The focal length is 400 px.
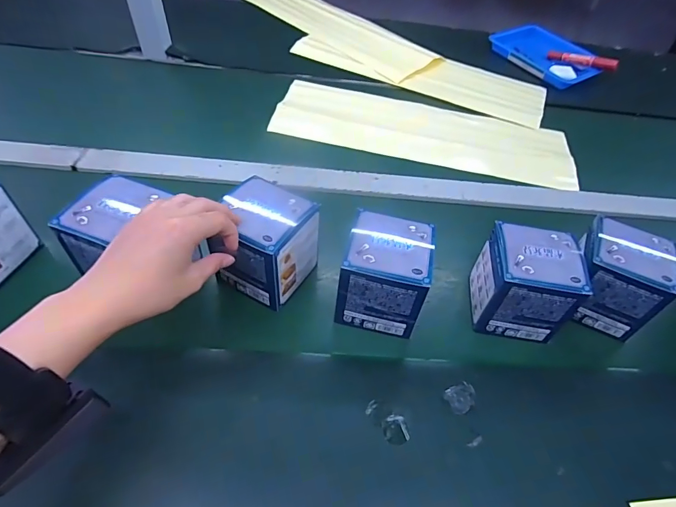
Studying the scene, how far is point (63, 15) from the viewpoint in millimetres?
1666

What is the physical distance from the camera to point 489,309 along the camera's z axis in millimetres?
397

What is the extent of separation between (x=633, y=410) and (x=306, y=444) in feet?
1.038

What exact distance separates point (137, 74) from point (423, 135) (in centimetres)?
49.9

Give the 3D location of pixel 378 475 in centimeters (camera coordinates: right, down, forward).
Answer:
(3.4, 18.3, 33.0)

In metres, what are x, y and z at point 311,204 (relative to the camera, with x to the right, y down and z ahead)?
(-0.026, -0.049, 0.398)

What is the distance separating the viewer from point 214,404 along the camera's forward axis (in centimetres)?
39.1

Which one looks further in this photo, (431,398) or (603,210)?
(603,210)

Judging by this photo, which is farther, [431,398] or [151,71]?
[151,71]

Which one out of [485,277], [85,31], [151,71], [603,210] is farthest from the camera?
[85,31]

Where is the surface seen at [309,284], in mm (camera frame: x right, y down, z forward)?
(-33, 35, 470)

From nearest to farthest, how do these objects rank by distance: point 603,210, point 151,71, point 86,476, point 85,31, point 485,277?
point 86,476, point 485,277, point 603,210, point 151,71, point 85,31

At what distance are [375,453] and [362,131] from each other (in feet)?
1.645

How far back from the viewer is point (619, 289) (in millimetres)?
383

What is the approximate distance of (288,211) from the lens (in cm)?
39.2

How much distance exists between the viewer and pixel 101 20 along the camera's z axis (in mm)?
1727

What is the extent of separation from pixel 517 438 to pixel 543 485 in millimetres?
39

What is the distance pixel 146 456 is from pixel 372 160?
48.9cm

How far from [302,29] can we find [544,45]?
22.23 inches

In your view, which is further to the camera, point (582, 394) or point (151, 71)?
point (151, 71)

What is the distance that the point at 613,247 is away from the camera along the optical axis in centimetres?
38.7

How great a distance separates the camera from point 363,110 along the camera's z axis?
0.689 meters

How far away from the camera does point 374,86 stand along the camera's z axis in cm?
73.9
